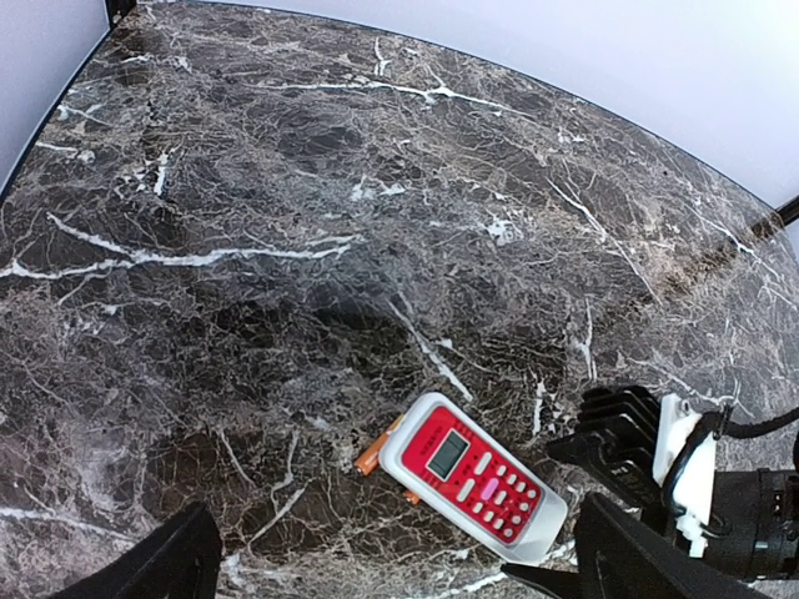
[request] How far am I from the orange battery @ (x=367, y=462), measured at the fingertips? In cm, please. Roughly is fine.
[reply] 15 centimeters
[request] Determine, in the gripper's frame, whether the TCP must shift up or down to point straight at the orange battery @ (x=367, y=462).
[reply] down
